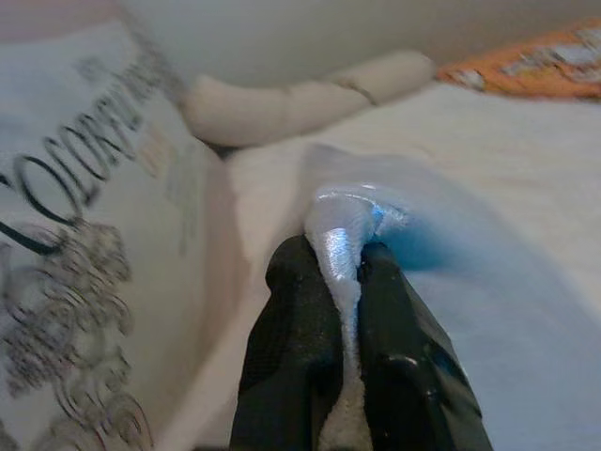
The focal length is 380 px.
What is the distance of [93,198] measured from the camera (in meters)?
0.326

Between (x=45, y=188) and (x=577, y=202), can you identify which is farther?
(x=577, y=202)

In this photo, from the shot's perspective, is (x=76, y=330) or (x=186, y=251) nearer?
(x=76, y=330)

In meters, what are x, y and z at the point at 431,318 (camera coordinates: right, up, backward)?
(0.022, -0.015, -0.066)

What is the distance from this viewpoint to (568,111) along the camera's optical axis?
2.580 feet

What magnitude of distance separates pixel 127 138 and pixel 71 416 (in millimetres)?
375

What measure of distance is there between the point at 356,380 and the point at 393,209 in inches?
2.05

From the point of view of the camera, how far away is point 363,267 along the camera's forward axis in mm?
76

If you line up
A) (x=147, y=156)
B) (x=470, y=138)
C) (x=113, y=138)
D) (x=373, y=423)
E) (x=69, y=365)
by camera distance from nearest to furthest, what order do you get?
(x=373, y=423)
(x=69, y=365)
(x=113, y=138)
(x=147, y=156)
(x=470, y=138)

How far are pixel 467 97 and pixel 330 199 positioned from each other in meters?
1.004

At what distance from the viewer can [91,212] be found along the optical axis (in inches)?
12.28

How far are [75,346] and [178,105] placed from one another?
0.798 metres

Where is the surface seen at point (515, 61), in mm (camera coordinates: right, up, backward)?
(572, 461, -1028)

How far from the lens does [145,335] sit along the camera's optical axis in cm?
28.9

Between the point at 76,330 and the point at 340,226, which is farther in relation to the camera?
the point at 76,330

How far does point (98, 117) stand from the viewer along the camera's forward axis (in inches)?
17.16

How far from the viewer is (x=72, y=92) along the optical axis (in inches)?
16.15

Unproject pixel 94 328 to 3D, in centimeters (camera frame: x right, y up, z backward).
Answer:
(-13.2, -6.1, -24.2)

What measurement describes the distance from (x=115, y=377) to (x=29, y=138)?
19.3cm

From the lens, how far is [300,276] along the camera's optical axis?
7.1 centimetres

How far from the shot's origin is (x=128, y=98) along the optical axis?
591mm

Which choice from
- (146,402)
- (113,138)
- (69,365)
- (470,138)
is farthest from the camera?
(470,138)
